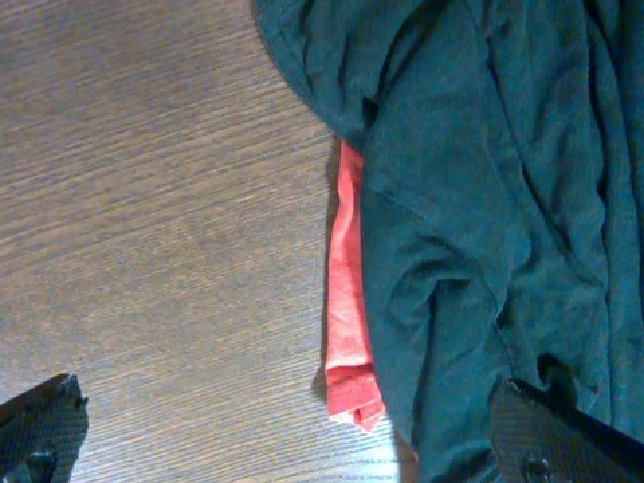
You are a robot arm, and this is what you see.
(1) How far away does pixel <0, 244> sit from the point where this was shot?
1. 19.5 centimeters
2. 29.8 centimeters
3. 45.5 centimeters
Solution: 1. 19.5 centimeters
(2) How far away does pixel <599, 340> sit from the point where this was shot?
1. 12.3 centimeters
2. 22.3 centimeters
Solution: 2. 22.3 centimeters
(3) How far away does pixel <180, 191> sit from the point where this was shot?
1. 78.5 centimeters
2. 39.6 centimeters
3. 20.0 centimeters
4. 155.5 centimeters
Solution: 3. 20.0 centimeters
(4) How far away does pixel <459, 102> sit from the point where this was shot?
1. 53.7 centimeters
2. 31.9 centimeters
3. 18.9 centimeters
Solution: 3. 18.9 centimeters
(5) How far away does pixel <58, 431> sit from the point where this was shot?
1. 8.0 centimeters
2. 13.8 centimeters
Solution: 1. 8.0 centimeters
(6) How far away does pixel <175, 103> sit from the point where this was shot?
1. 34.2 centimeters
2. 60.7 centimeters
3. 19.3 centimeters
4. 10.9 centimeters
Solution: 3. 19.3 centimeters
